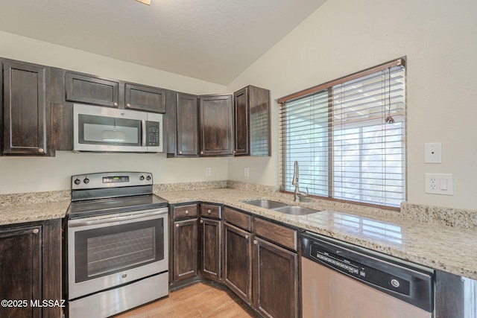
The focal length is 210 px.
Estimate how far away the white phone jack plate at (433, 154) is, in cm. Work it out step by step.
Edge pixels: (433, 142), (433, 163)
Real span ≈ 13.0 cm
Span in pixels = 163 - 142 = 21 px
Distance = focal length × real span / span in pixels = 210 × 13.0 / 21 = 130.0 cm
